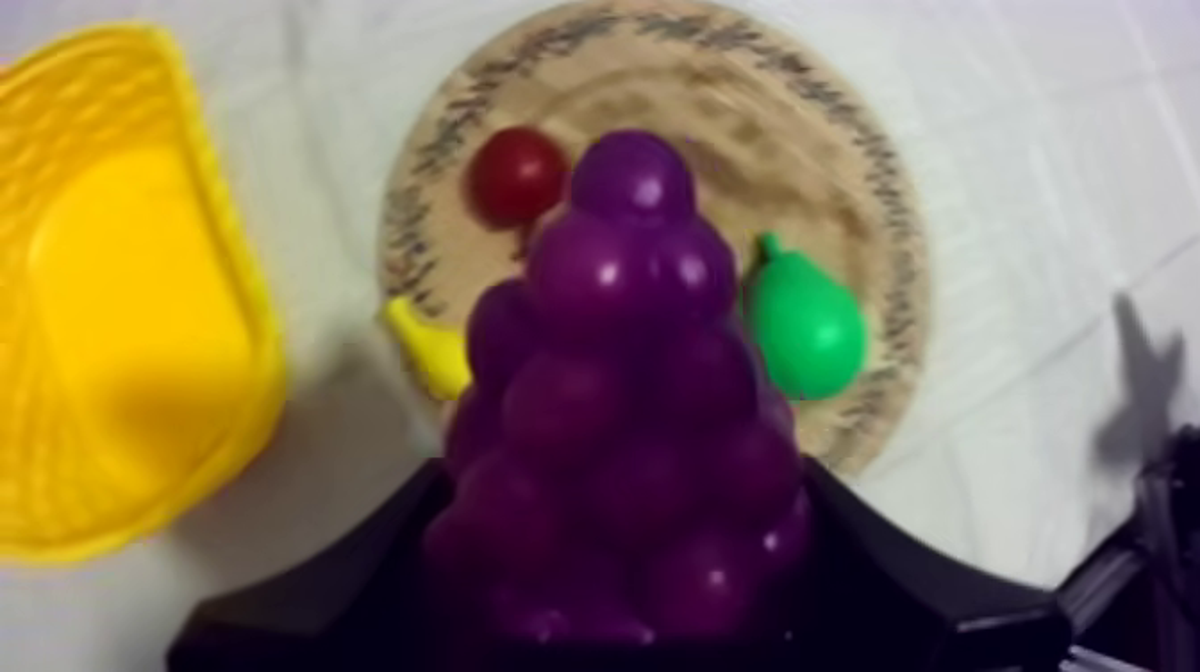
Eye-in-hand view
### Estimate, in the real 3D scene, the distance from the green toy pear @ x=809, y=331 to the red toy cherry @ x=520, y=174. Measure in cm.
I'd say 16.2 cm.

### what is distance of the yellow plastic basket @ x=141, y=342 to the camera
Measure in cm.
Roughly 32.4 cm.

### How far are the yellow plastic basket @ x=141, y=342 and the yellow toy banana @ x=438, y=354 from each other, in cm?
Somewhere around 17.9 cm.

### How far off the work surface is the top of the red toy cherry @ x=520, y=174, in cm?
Its top is 4.6 cm up.

